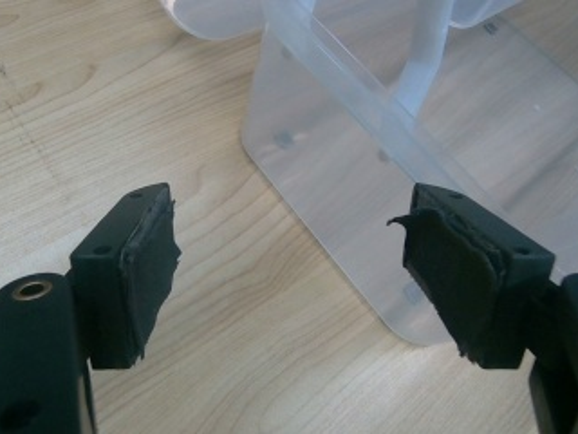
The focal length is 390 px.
**What's the depth of pixel <512, 73> in this frame? No need to be exact.**
~34 centimeters.

**please estimate depth for pixel <483, 351>
No need to be exact.**
~8 centimeters.

**Tell me how far into the scene pixel <315, 216> sits, measured from the camera. No need to be exact.**
~21 centimeters.

**Please compute the straight-line distance between pixel <315, 216> and pixel <483, 351>. No need to be exact.**
~14 centimeters.

**Work out which of pixel <345, 371> and pixel <456, 170> is closer to the camera.**
Pixel <456, 170>.

**Depth estimate for pixel <38, 136>, please. No need to be exact.**
~21 centimeters.

**For this image, determine the depth of pixel <338, 187>. No need to be exact.**
~19 centimeters.

**Estimate the true distance between pixel <512, 73> and pixel <338, 187>. No need to be exact.**
~25 centimeters.

